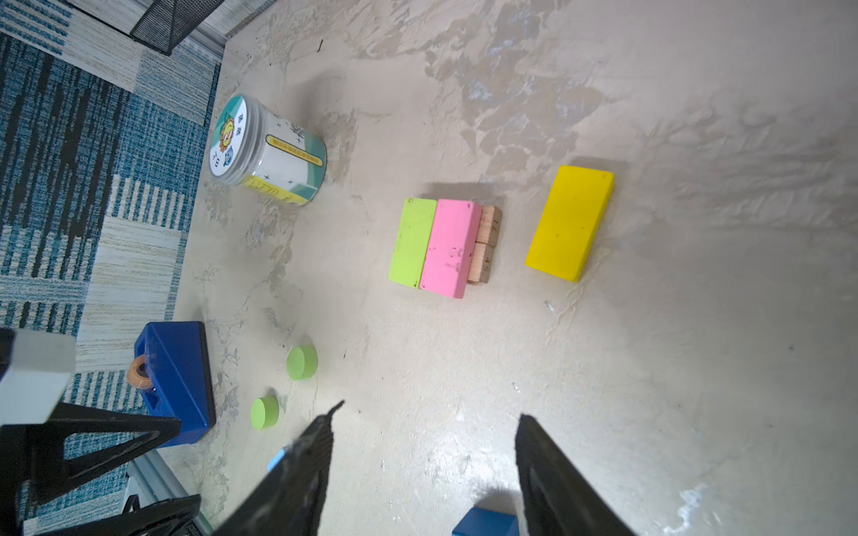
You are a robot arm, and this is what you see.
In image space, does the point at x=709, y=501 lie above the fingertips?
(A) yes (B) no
(B) no
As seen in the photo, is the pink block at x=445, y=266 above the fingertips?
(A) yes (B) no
(A) yes
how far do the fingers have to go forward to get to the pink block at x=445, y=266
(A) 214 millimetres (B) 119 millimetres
(B) 119 millimetres
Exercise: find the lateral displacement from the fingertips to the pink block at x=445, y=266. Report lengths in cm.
1.6 centimetres right
